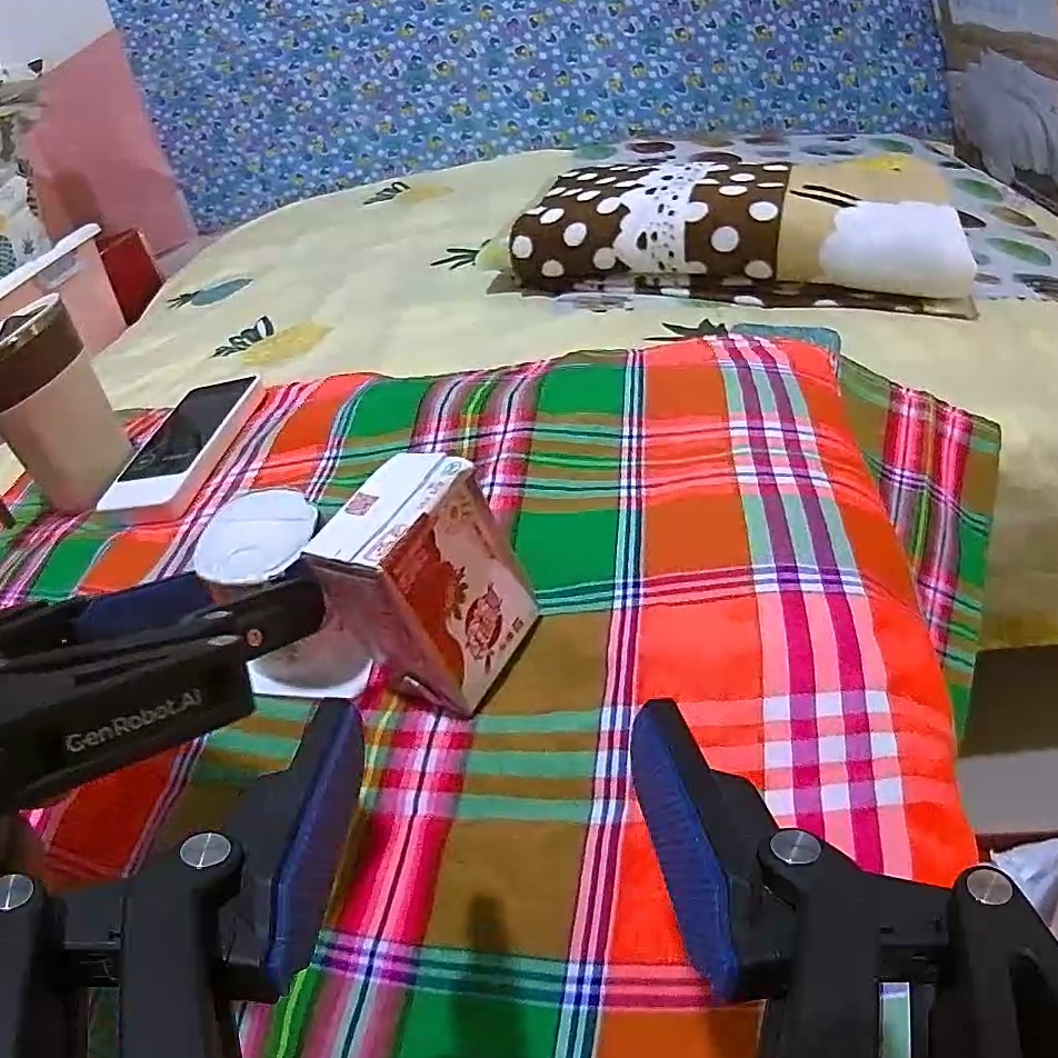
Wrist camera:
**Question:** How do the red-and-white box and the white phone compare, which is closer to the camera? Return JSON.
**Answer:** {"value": "red-and-white box"}

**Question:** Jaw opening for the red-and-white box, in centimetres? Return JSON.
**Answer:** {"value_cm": 7.7}

